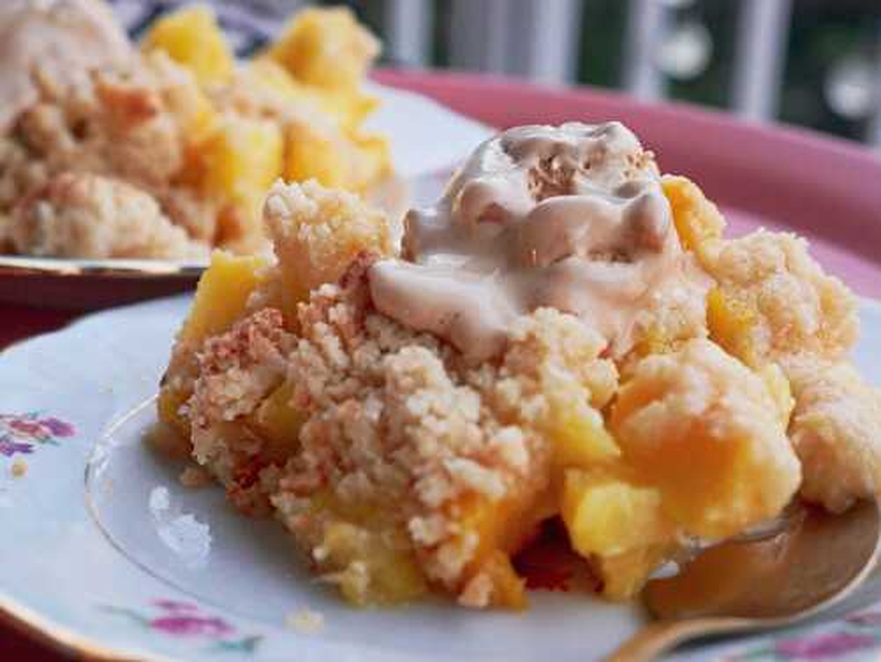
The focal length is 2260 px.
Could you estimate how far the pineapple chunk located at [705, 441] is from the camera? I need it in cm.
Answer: 33.1
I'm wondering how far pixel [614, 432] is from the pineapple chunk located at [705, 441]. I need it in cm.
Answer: 1.7
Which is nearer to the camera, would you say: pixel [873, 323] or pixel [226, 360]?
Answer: pixel [226, 360]
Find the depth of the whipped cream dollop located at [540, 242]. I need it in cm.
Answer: 35.8
